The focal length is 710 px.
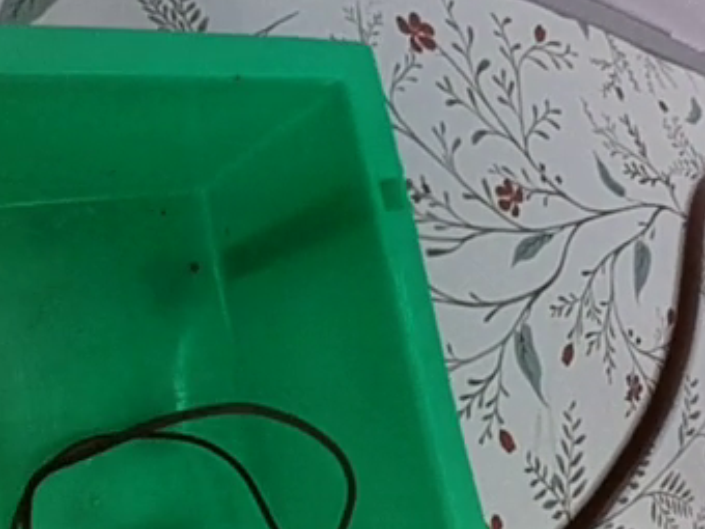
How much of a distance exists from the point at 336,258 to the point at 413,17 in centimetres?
15.5

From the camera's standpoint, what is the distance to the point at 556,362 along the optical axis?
0.273 metres

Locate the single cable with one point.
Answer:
(670, 359)

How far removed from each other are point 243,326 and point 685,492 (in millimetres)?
241

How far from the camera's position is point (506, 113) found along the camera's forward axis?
0.289 meters

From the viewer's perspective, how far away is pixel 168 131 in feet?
0.483

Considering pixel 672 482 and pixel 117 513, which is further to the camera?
pixel 672 482

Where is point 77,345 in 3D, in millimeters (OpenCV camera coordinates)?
(-72, 21, 175)

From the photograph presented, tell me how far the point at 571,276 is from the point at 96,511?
0.208m

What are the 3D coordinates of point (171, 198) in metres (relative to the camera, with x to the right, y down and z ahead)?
(-0.052, -0.019, 0.197)

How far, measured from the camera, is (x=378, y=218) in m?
0.141

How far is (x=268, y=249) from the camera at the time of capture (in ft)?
0.578

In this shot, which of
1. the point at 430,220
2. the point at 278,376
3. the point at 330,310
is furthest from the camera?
the point at 430,220

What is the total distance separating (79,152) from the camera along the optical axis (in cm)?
14.7

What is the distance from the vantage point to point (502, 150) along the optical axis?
28.2 centimetres

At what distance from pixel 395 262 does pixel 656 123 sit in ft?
0.918

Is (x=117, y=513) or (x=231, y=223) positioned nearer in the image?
(x=117, y=513)

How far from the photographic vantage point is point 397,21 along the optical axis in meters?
0.265
